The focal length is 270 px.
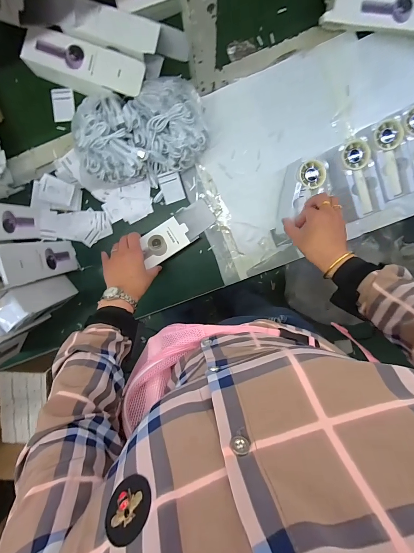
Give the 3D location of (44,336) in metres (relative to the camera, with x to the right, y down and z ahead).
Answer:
(-0.459, 0.168, 0.764)

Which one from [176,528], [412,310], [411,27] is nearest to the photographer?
[176,528]

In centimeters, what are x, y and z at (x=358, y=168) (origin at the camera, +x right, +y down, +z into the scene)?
(31.8, -22.6, 56.9)

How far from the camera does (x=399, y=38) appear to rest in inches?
21.80

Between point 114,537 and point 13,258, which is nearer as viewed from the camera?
point 114,537

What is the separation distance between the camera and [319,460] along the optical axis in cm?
16.2

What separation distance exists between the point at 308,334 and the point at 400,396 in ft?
0.716

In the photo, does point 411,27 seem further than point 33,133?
No

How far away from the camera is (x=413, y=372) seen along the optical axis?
194 millimetres

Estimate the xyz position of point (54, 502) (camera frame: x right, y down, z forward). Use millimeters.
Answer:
(-129, 191, 229)

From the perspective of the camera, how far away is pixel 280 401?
196 millimetres

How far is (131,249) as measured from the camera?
52.9cm

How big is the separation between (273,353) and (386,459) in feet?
0.322

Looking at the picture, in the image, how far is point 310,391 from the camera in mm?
192

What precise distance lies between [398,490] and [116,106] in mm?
683

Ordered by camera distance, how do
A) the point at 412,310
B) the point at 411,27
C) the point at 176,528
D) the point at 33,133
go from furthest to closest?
the point at 33,133 → the point at 411,27 → the point at 412,310 → the point at 176,528

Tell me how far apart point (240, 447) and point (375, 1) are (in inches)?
30.92

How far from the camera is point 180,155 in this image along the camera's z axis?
553mm

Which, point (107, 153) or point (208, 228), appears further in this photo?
point (208, 228)

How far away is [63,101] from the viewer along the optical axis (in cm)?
60.3

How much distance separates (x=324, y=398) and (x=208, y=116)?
1.941 ft

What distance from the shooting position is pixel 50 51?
21.06 inches

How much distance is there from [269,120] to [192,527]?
0.670 metres
